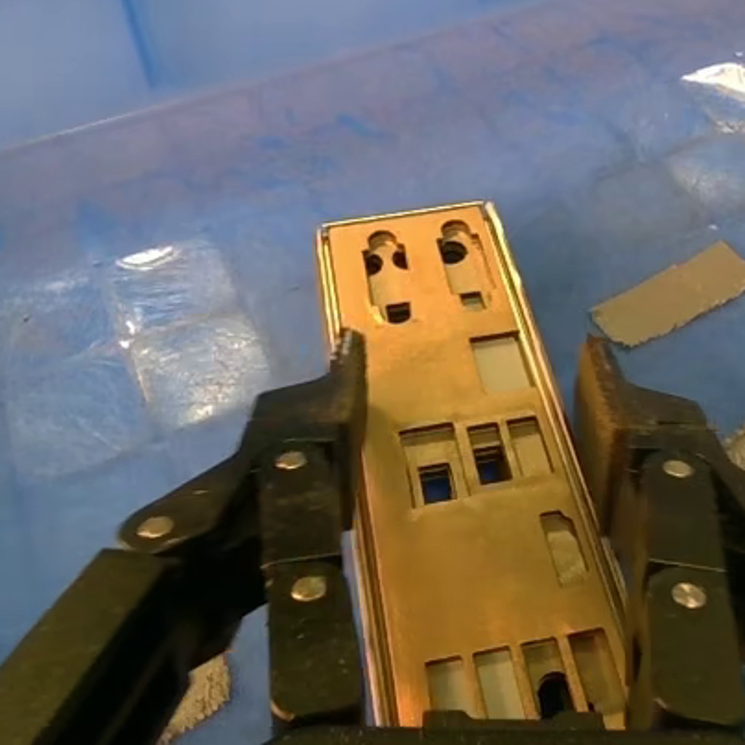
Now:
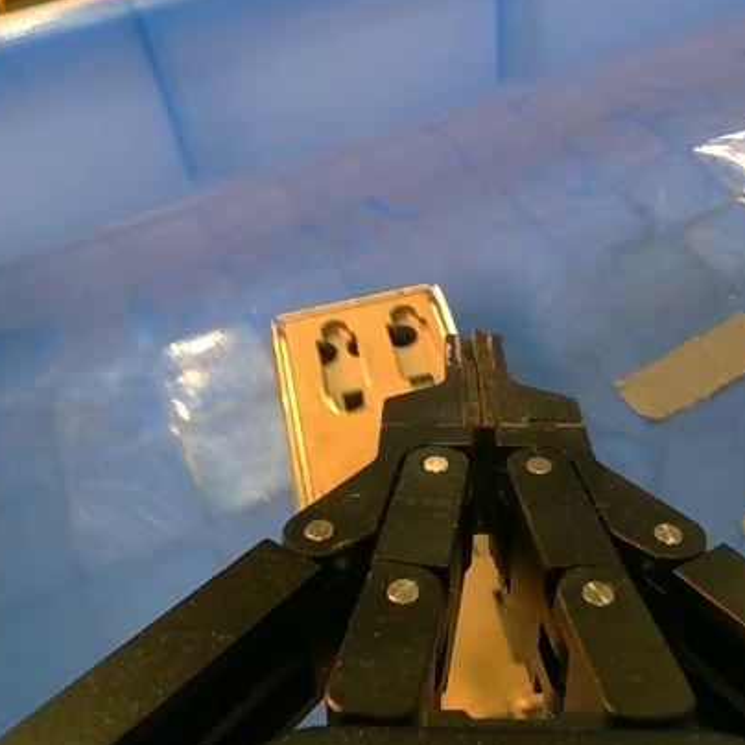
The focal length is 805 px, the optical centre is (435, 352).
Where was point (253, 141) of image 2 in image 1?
[218, 50]
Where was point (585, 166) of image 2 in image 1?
[566, 92]
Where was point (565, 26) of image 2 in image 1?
out of view
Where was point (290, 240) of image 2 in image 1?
[254, 155]
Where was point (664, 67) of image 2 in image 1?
out of view
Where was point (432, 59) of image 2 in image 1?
out of view
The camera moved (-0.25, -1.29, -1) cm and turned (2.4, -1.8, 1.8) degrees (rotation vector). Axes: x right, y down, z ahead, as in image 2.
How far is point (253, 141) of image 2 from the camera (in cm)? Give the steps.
In image 1: (218, 50)
Lens distortion: small
Corrected for the turn = (218, 50) rotated by (-2.4, 1.8, -1.8) degrees = (239, 96)
Shift in y = 96 - 141 = -45 px
Pixels from centre = 96 - 352 = -256 px
Depth = (focal length × move down - pixels from centre × move ahead) / shift = (805 × (-1.29) - (-256) × (-1)) / (-45) = (-1038.45 - 256) / (-45) = -1294.45 / (-45) = 28.8 cm
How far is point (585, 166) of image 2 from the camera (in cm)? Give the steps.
In image 1: (566, 92)
Lens distortion: small
Corrected for the turn = (566, 92) rotated by (-2.4, 1.8, -1.8) degrees = (583, 123)
Shift in y = 123 - 166 = -43 px
Pixels from centre = 123 - 352 = -229 px
Depth = (focal length × move down - pixels from centre × move ahead) / shift = (805 × (-1.29) - (-229) × (-1)) / (-43) = (-1038.45 - 229) / (-43) = -1267.45 / (-43) = 29.5 cm
